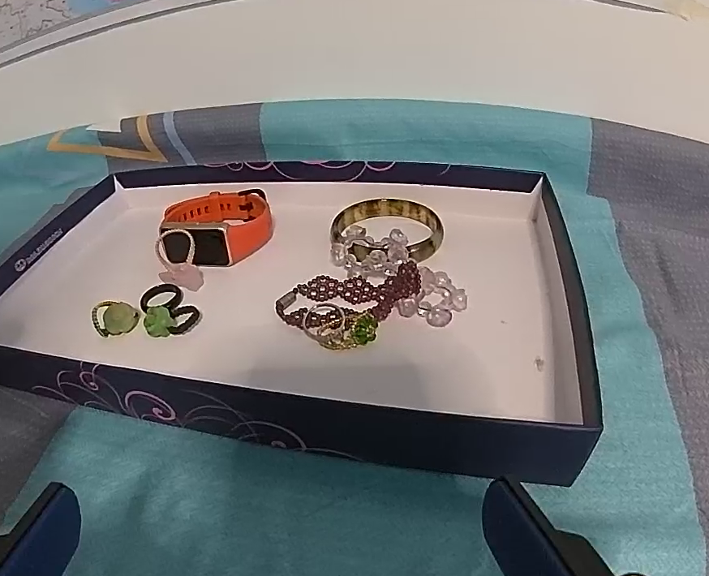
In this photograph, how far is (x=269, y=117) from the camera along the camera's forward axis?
1.235ft

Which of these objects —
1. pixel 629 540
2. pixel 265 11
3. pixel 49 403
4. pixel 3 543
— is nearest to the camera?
pixel 3 543

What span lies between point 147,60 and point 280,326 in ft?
1.022

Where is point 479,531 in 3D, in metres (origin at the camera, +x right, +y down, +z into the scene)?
(0.041, 0.074, 0.138)

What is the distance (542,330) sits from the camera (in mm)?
211

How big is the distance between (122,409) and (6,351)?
64 millimetres

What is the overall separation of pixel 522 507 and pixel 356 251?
177 millimetres

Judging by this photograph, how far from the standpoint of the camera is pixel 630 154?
32.1 cm

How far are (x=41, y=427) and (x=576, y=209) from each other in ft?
1.036

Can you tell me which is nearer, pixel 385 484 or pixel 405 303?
pixel 385 484

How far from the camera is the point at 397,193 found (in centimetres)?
29.8

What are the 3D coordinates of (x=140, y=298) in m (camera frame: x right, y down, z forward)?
(-0.113, 0.004, 0.248)

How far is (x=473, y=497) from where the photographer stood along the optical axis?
14.8 centimetres

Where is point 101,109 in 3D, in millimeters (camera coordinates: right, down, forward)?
(-237, -182, 419)

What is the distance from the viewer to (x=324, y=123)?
1.215 ft

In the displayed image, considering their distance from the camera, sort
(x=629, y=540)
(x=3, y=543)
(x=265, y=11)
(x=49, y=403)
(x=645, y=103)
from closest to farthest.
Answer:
(x=3, y=543) < (x=629, y=540) < (x=49, y=403) < (x=645, y=103) < (x=265, y=11)

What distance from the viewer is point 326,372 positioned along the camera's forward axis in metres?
0.198

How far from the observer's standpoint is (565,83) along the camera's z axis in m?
0.326

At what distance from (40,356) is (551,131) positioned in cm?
34.7

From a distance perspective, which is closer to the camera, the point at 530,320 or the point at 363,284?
the point at 530,320

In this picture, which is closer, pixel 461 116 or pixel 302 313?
pixel 302 313

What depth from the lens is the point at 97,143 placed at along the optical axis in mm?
418

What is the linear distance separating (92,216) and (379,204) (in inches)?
7.75
